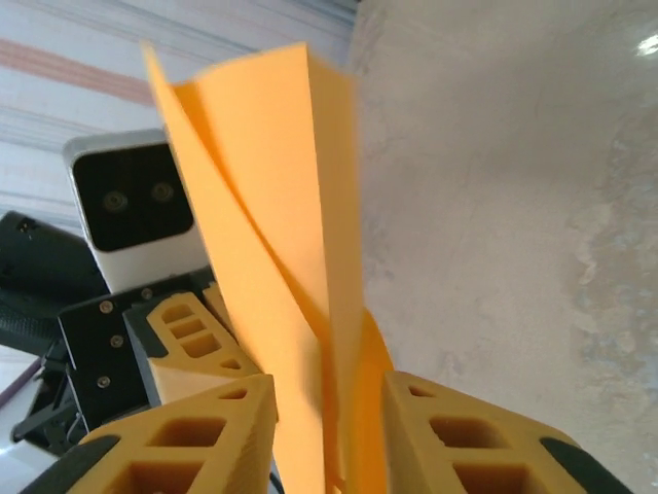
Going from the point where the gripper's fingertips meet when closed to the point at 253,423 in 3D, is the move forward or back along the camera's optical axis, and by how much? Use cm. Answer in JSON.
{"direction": "back", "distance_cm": 2.4}

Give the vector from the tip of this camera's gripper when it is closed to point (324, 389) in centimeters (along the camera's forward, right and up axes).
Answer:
(0.2, -0.1, -0.1)

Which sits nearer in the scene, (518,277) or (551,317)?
(551,317)

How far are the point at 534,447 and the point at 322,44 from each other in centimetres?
72.6

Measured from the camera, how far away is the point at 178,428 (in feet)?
0.236

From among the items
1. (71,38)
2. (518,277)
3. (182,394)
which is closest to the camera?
(182,394)

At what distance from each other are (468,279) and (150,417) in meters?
0.302

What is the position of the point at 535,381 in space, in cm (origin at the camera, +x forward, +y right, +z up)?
(26.2, 13.6, -8.9)

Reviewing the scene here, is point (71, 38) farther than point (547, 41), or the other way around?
point (71, 38)

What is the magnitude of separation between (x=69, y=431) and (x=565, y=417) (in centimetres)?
29.9

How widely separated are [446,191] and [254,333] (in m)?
0.303

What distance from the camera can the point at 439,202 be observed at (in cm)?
38.6

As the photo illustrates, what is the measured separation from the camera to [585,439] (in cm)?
22.8

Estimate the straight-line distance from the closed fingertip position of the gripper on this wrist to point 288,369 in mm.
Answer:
16

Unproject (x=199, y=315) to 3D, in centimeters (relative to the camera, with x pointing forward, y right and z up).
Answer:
(14.5, -4.6, -2.5)

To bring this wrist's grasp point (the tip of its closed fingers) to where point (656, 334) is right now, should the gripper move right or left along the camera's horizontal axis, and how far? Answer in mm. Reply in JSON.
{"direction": "right", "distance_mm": 167}

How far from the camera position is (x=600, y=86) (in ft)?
0.830

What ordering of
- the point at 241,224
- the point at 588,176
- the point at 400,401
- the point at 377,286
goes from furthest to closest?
the point at 377,286
the point at 588,176
the point at 241,224
the point at 400,401

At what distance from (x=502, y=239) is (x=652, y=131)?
0.114 m

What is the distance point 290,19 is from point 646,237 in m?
0.620

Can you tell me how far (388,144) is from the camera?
497 mm

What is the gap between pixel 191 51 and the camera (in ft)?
2.041

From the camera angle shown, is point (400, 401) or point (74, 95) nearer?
point (400, 401)

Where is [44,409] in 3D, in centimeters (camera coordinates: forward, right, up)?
(25.0, -17.6, -10.2)

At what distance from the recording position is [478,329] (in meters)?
0.315

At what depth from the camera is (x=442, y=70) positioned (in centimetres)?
41.5

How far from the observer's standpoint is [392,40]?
0.531m
